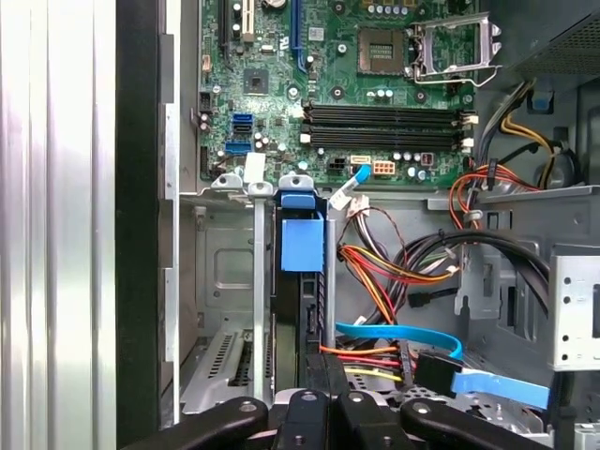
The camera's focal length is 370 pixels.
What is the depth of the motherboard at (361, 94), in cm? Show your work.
Actual span ≈ 24.5 cm
Opposite edges: (199, 94), (473, 94)
Apparent span = 473 - 199 = 274 px
Distance from the camera = focal length * actual span / apparent span = 370 * 24.5 / 274 = 33.1 cm
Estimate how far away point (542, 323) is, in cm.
24.7
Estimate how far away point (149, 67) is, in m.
0.164
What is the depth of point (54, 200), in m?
0.331
